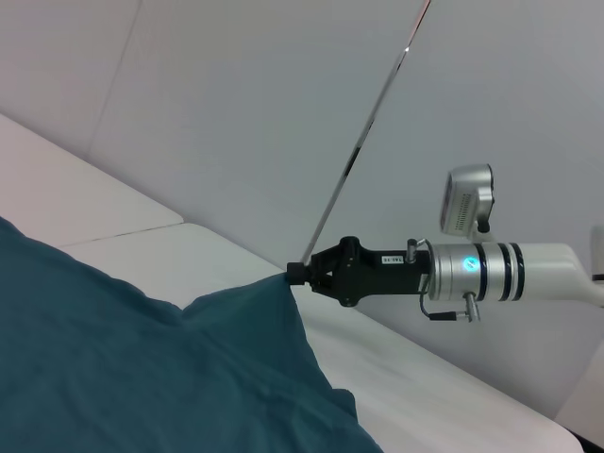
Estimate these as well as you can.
range to point (361, 35) (cm): 72.9
measured distance point (27, 80) to point (34, 395) (cm): 69.1
point (438, 50) depth from viewpoint (cm): 70.2
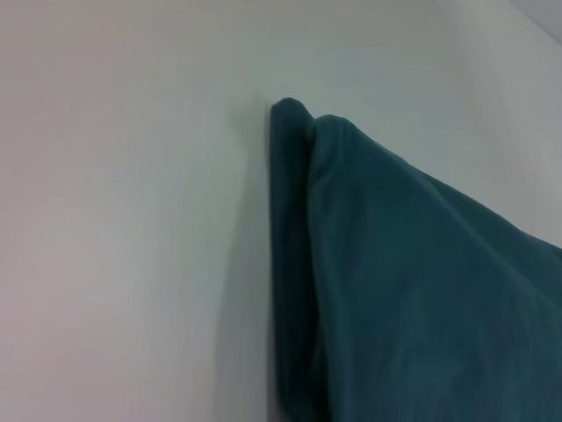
range to point (385, 337) (cm): 27.0
measured distance point (118, 221) to point (125, 156) (cm): 3.7
point (422, 196) depth from viewpoint (cm): 37.3
